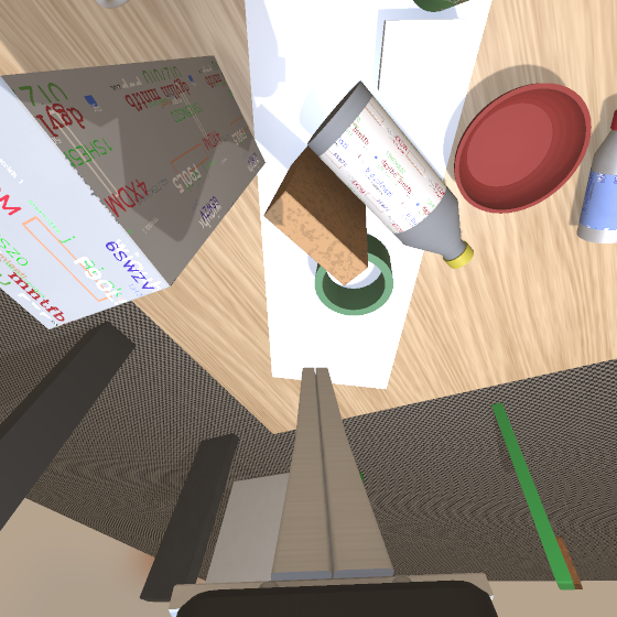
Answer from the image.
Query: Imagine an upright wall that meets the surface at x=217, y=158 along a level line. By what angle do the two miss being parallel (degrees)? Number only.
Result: 0
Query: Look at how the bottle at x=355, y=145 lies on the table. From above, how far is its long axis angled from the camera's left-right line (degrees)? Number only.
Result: 43
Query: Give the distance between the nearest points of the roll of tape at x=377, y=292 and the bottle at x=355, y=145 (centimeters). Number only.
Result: 2.7
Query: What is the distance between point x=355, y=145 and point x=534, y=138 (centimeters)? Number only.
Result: 18.4
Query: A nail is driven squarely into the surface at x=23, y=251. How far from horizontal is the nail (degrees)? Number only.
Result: 90
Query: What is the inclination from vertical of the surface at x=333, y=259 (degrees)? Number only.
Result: 90
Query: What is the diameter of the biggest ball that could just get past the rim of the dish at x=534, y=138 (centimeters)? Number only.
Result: 10.4
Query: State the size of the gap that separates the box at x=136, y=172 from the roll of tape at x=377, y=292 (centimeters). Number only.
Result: 11.8
